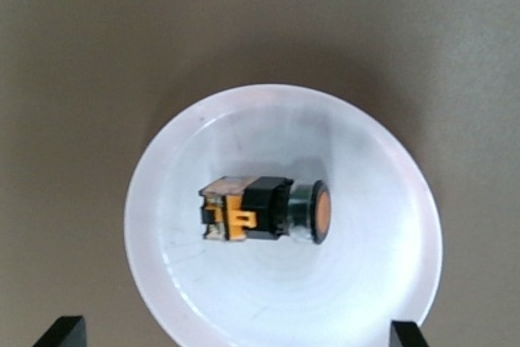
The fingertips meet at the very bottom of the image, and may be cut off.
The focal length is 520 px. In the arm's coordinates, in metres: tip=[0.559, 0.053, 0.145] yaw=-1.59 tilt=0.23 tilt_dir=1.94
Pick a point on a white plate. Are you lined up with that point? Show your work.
White plate: pixel (283, 315)
Going straight down, the gripper lands at: (298, 218)
Error right in the image: about -0.015 m
Error up in the image: about -0.078 m
Image right, in the arm's axes = (cos(yaw), sin(yaw)) = (cos(-1.59), sin(-1.59)) = (-0.019, -1.000)
Image up, in the arm's axes = (-sin(yaw), cos(yaw)) = (1.000, -0.019)
Move = error right * image right + error up * image up = -0.015 * (-0.019, -1.000) + (-0.078) * (1.000, -0.019) = (-0.078, 0.016) m
Target = tip + move = (0.559, 0.053) + (-0.078, 0.016) = (0.481, 0.069) m
Length of the move = sqrt((-0.078)^2 + 0.016^2) = 0.080 m
Lined up (within 0.02 m)? 0.080 >= 0.02, so no
